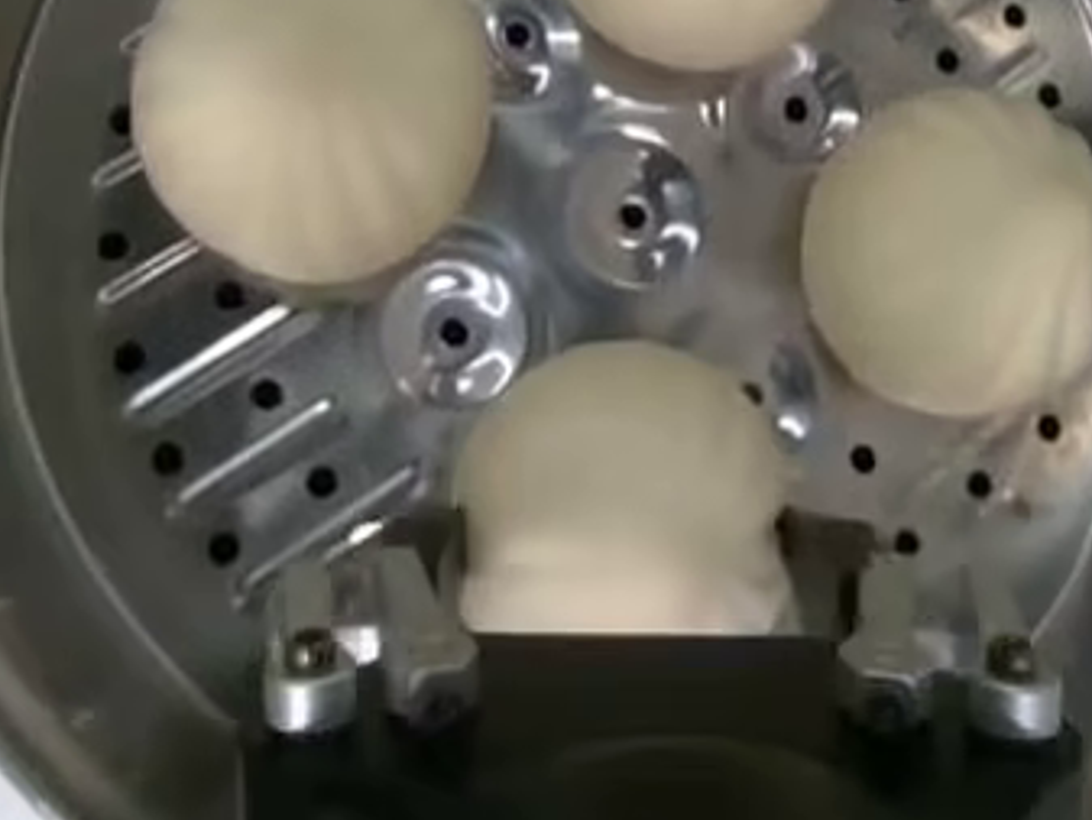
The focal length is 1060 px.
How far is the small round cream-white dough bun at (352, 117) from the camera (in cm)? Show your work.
Real span ≈ 6.7 cm
Edges: (158, 20), (474, 178)
Span in the image = √((474 − 158)² + (178 − 20)²) = 353 px
Depth = focal length × real span ÷ span in the image = 1060 × 6.7 ÷ 353 = 20.1 cm
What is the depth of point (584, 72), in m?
0.25
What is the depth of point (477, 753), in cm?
13.7
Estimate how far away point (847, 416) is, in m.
0.25
